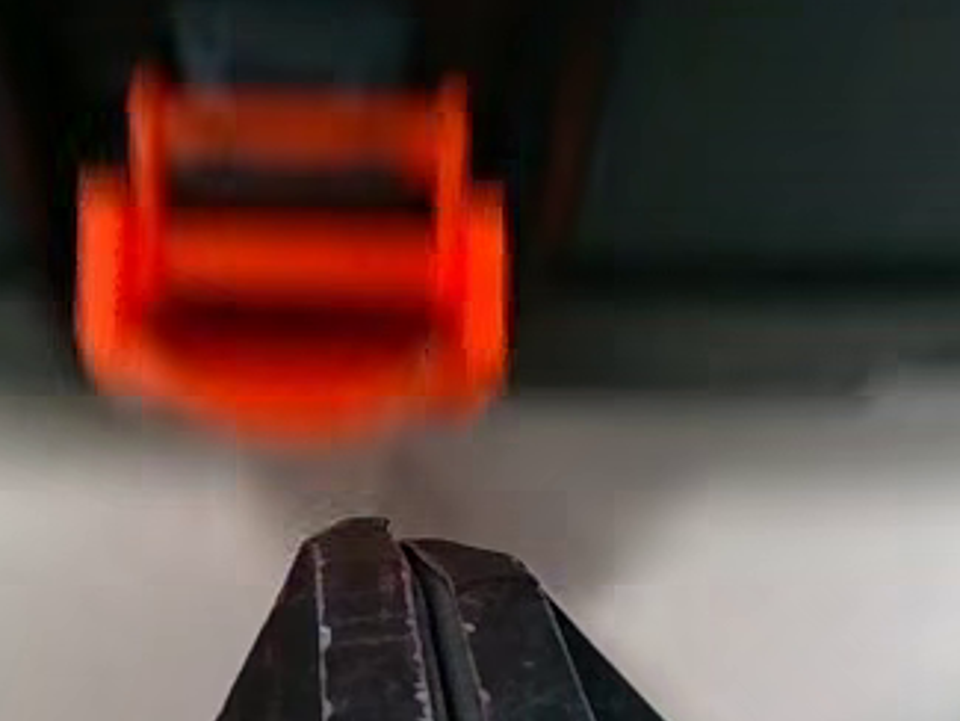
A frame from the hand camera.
- From the camera, how far is the orange latch near (255, 317) in metres?
- 0.078 m
- Would you say the orange latch near (255, 317) is wider than 0.04 m? (Y/N)
- N
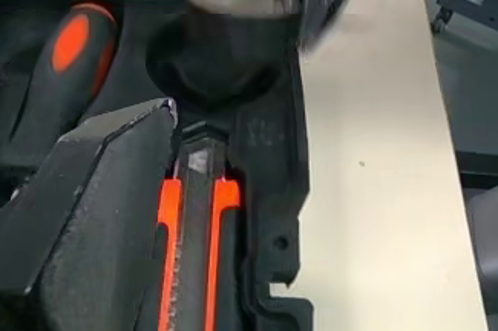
- From the camera, how far is the black-and-orange-handled screwdriver near (72, 68) in metres?
- 0.233 m
- Would you say the black-and-orange-handled screwdriver near (72, 68) is wider than 0.05 m? (Y/N)
- N
